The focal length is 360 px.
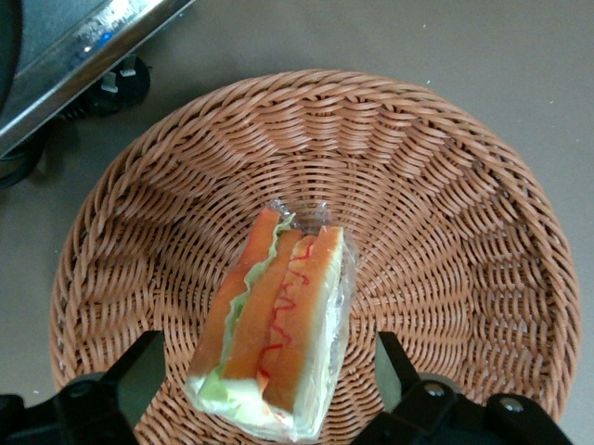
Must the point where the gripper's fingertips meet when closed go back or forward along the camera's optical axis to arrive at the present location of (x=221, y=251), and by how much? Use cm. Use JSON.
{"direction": "forward", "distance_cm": 6.5}

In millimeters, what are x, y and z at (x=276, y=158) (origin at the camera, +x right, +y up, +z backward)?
(-15, 44, -230)

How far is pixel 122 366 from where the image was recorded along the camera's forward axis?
0.399 feet

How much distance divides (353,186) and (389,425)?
16.2cm

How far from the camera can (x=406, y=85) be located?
0.187 m

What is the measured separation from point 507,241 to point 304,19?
0.189m

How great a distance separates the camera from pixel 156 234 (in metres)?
0.222

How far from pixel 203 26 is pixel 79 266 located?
16.5 centimetres

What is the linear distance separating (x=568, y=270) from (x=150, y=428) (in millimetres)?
264

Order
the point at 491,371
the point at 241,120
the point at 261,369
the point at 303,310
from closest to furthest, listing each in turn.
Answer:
the point at 261,369 < the point at 303,310 < the point at 241,120 < the point at 491,371

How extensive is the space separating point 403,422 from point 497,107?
23.3cm

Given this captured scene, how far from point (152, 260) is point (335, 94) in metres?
0.149

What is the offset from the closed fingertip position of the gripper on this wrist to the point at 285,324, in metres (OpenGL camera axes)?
(0.007, 0.015, 0.025)

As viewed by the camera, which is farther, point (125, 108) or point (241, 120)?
point (125, 108)

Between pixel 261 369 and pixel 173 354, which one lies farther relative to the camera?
pixel 173 354

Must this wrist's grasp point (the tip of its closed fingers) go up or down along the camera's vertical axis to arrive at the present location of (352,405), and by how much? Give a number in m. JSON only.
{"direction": "down", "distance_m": 0.069}

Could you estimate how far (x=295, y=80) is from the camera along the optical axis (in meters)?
0.186

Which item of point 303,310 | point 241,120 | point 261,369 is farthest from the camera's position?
point 241,120

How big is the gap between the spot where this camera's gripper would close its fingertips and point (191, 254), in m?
0.094

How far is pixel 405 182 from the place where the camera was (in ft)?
0.767

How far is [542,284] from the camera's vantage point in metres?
0.203

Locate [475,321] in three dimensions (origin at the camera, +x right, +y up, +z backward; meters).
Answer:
(0.120, -0.064, -0.244)

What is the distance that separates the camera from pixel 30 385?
0.249 meters

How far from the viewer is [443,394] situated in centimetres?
10.3

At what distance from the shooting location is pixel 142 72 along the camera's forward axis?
21.7 centimetres

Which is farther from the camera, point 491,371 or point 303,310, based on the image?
point 491,371

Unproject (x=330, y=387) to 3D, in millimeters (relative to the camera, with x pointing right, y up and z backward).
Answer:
(15, -78, -173)
